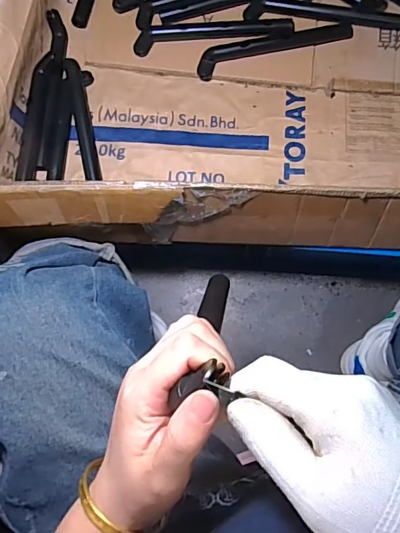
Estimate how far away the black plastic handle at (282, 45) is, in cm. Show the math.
Opposite edges: (196, 70), (350, 24)
Actual span ≈ 24.5 cm
Span in the image = √((350 − 196)² + (70 − 24)²) = 161 px
Focal length ≈ 460 px
Depth = focal length × actual span ÷ span in the image = 460 × 24.5 ÷ 161 = 70.0 cm
